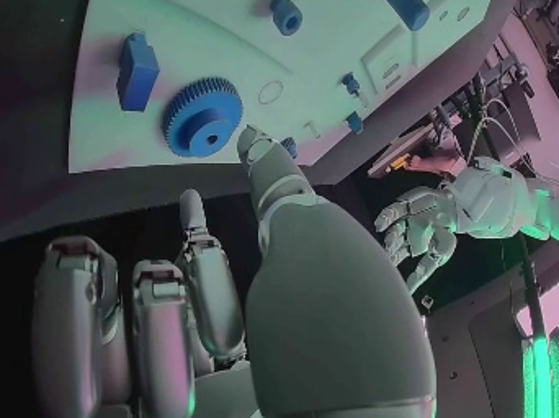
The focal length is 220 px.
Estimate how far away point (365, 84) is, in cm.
22.6
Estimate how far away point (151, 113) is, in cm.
12.9
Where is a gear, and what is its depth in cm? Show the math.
Location: (203, 118)
Endpoints: (170, 148), (232, 86)
Span in the image = √((232 - 170)² + (148 - 86)²) = 88 px
Physical span ≈ 5.6 cm
Distance from the camera = focal length × physical span / span in the image = 220 × 5.6 / 88 = 14.0 cm
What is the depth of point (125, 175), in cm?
17.5
